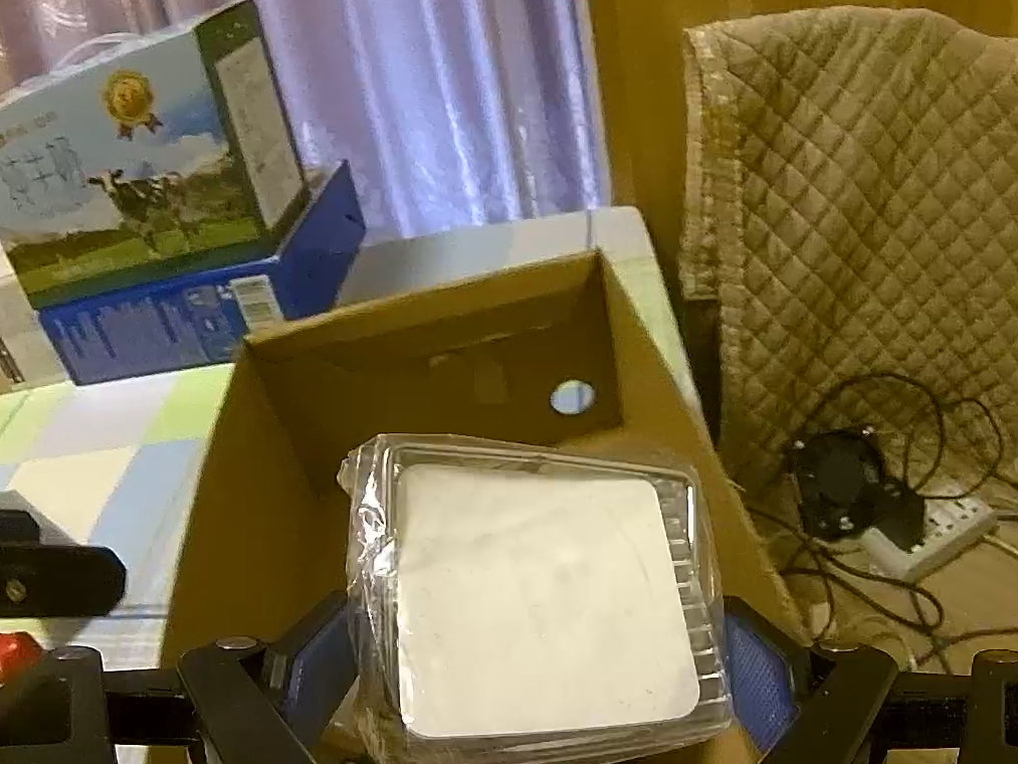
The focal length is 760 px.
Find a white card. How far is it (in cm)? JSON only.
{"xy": [540, 610], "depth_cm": 12.1}
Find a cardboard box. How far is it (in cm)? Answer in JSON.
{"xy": [144, 161], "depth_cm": 51.0}
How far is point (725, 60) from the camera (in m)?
0.580
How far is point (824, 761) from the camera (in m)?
0.067
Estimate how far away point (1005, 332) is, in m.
0.706
